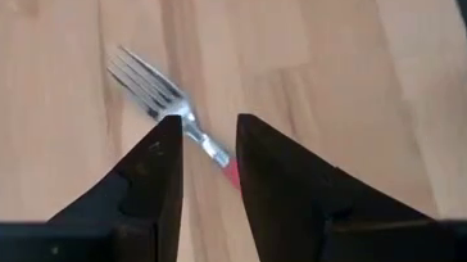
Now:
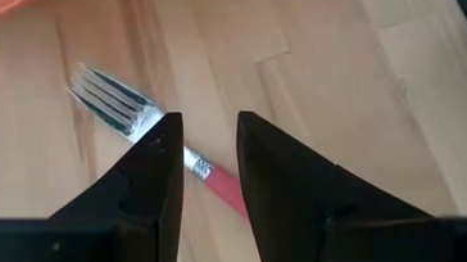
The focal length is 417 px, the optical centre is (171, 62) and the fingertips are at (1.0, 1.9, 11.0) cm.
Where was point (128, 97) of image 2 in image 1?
[160, 83]
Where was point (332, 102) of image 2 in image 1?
[345, 113]
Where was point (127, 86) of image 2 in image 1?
[160, 73]
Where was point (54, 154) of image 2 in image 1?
[83, 125]
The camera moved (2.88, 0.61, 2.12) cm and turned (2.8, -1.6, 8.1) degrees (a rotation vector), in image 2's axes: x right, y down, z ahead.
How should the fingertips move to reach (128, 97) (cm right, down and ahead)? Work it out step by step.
Match in image 1: (160, 83)
Lens distortion: small
Without the rotation = (160, 83) rotated by (-2.8, 1.6, -8.1) degrees = (176, 104)
Shift in x = 176 - 128 = 48 px
Pixels from centre = 176 - 171 = 5 px
Depth = (focal length * move right - pixels from centre * move ahead) / shift = (417 * 2.88 - 5 * 2.12) / 48 = (1200.96 - 10.6) / 48 = 1190.36 / 48 = 24.8 cm
Right of the camera = (x - centre x) * depth / focal length = (128 - 171) * 24.8 / 417 = -2.6 cm
Down from the camera = (y - centre y) * depth / focal length = (97 - 62) * 24.8 / 417 = 2.1 cm
Offset = (right, down, depth) - fingertips = (-2.6, 2.1, 24.8) - (1.0, 1.9, 11.0) = (-3.6, 0.2, 13.8) cm
Would closing now pinch that exact spot? no
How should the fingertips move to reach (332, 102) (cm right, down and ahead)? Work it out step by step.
Match in image 1: (345, 113)
Lens distortion: small
Without the rotation = (345, 113) rotated by (-2.8, 1.6, -8.1) degrees = (367, 108)
Shift in x = 367 - 332 = 35 px
Pixels from centre = 367 - 171 = 196 px
Depth = (focal length * move right - pixels from centre * move ahead) / shift = (417 * 2.88 - 196 * 2.12) / 35 = (1200.96 - 415.52) / 35 = 785.44 / 35 = 22.4 cm
Right of the camera = (x - centre x) * depth / focal length = (332 - 171) * 22.4 / 417 = 8.6 cm
Down from the camera = (y - centre y) * depth / focal length = (102 - 62) * 22.4 / 417 = 2.1 cm
Offset = (right, down, depth) - fingertips = (8.6, 2.1, 22.4) - (1.0, 1.9, 11.0) = (7.6, 0.2, 11.4) cm
Would closing now pinch that exact spot? no
